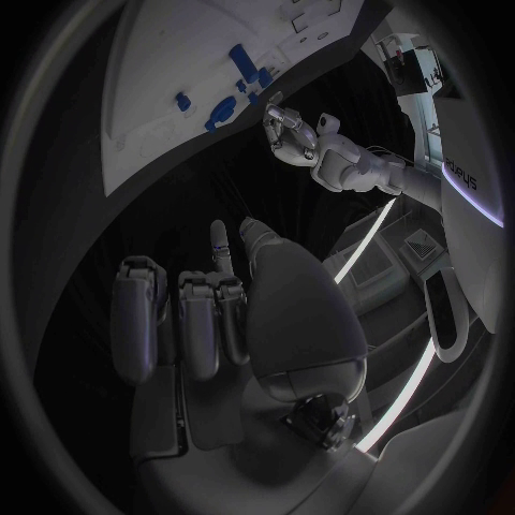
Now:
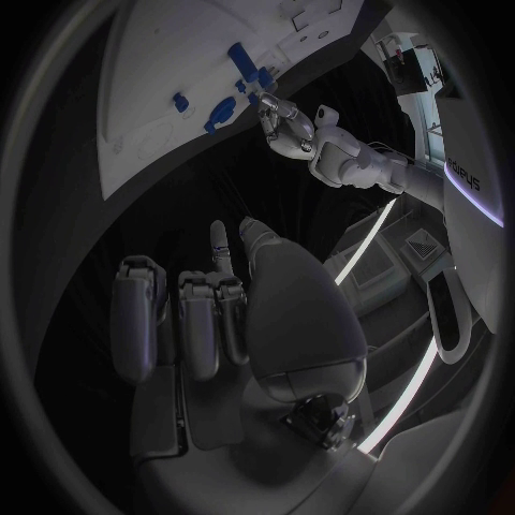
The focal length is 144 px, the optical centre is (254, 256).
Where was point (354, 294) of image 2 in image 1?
[353, 293]
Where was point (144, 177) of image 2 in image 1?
[145, 175]
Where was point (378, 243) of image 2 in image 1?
[377, 242]
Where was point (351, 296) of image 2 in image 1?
[350, 295]
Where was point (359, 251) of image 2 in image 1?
[358, 251]
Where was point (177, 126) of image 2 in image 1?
[179, 124]
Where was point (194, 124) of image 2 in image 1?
[195, 123]
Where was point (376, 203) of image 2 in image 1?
[375, 203]
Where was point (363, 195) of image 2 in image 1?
[362, 196]
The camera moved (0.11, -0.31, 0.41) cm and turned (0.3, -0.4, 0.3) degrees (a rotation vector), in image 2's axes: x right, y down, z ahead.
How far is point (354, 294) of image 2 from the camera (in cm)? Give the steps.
Same point in image 1: (353, 293)
Lens distortion: too large to triangulate
Depth ≈ 179.0 cm
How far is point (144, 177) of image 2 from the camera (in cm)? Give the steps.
Same point in image 1: (145, 175)
Lens distortion: too large to triangulate
Depth ≈ 21.6 cm
